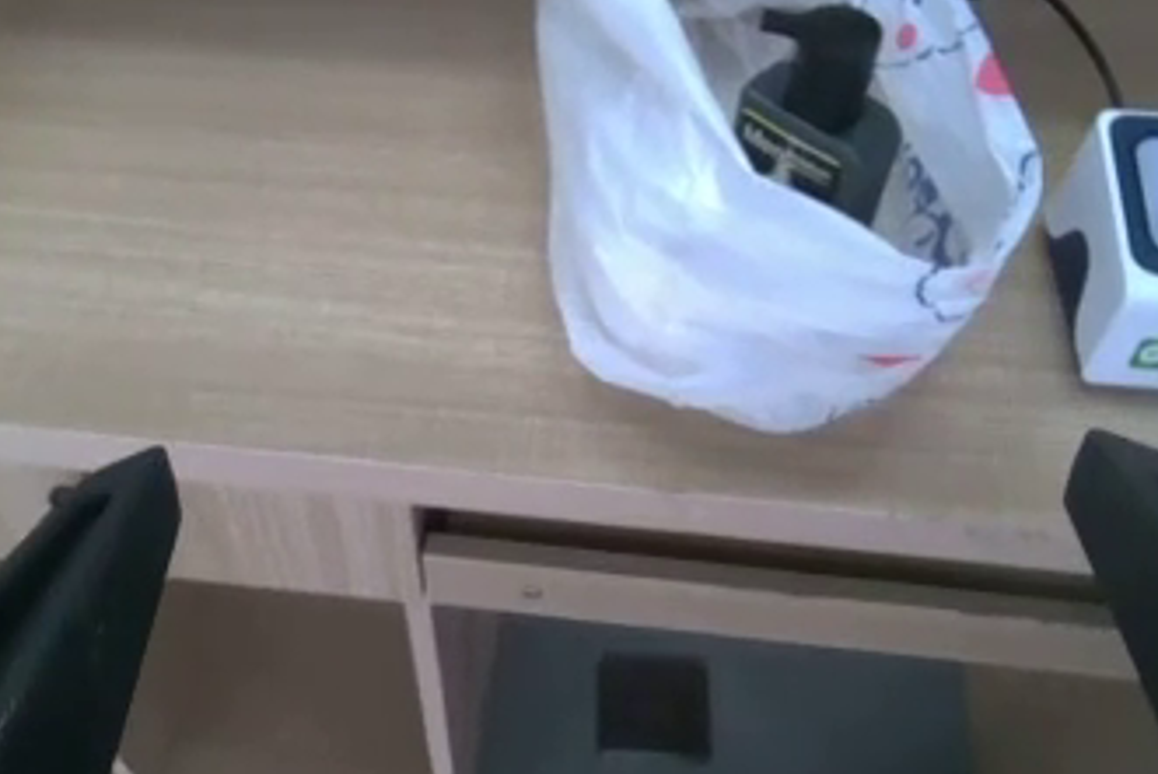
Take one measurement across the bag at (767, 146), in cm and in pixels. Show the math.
Physical size ≈ 19.3 cm
Opposite edges: (551, 161), (1026, 129)
Size in pixels = sqrt((1026 - 551)^2 + (161 - 129)^2) = 476 px
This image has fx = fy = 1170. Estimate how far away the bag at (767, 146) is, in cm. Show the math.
Distance from the camera = focal length * physical size / size in pixels = 1170 * 19.3 / 476 = 47.4 cm
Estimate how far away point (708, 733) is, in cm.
118.0
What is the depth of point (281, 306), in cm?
53.2
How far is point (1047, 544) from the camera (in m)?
0.476
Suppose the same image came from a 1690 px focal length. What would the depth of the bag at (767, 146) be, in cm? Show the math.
Distance from the camera = focal length * physical size / size in pixels = 1690 * 19.3 / 476 = 68.5 cm
